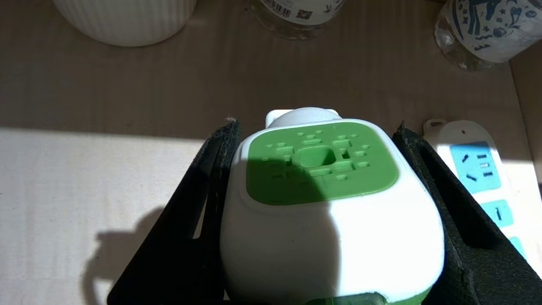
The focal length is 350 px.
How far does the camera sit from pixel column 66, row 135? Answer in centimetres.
Depth: 20.5 centimetres.
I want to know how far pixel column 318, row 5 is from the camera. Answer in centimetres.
Its depth is about 21.9 centimetres.
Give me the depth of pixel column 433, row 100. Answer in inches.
It's roughly 10.7 inches from the lens.
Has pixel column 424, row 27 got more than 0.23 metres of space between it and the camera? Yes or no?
yes
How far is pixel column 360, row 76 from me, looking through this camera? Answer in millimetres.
Estimated at 262 millimetres.
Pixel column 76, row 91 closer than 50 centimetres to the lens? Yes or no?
yes
